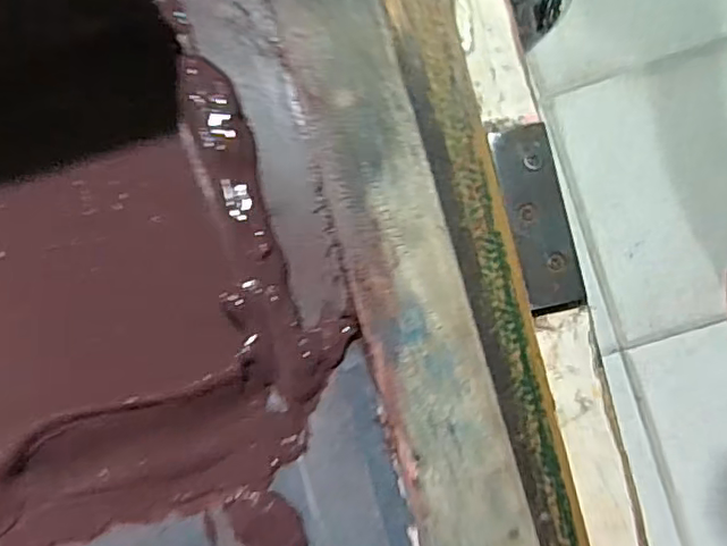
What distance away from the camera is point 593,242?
100.7 centimetres

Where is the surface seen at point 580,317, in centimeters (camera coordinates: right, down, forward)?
(9.0, 2.0, 27.4)

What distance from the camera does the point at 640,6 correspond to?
106.6 cm

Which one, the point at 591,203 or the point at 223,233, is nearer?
the point at 223,233

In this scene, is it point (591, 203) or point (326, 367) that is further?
point (591, 203)

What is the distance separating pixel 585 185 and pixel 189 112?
2.734 feet

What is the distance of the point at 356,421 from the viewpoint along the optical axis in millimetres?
262

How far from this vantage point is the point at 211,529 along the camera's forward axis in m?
0.262

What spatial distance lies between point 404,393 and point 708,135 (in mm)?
954

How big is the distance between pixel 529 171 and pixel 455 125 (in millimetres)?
36

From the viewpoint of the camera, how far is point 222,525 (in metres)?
0.262

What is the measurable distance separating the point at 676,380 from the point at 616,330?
13.5cm

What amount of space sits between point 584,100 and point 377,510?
2.860ft

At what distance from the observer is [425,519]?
0.218 meters

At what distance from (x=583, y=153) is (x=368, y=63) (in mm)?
828

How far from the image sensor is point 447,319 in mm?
227

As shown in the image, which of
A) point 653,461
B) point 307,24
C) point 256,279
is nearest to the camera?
point 307,24

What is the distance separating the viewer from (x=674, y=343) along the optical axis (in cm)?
100.8

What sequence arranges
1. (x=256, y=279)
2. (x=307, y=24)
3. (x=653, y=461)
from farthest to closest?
(x=653, y=461)
(x=256, y=279)
(x=307, y=24)

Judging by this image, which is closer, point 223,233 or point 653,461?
point 223,233

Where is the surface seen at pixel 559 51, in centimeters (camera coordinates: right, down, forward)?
(29.7, -33.0, 103.3)

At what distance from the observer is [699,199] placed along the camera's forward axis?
0.984 meters

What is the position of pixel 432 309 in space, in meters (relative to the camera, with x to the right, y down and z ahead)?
(0.024, 0.014, 0.228)
